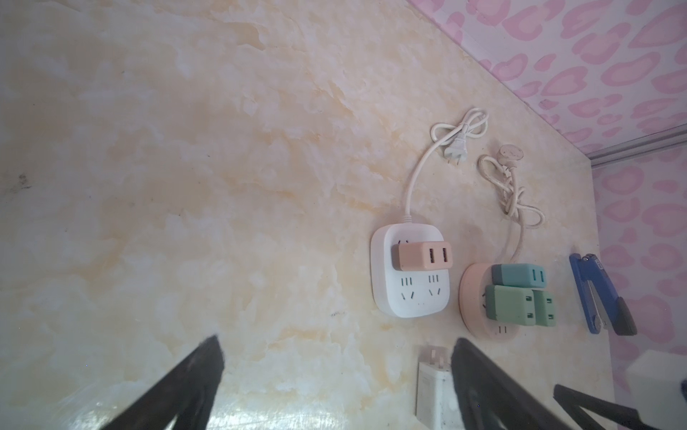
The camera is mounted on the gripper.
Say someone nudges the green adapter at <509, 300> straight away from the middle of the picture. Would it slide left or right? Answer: right
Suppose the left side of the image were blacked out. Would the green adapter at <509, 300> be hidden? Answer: no
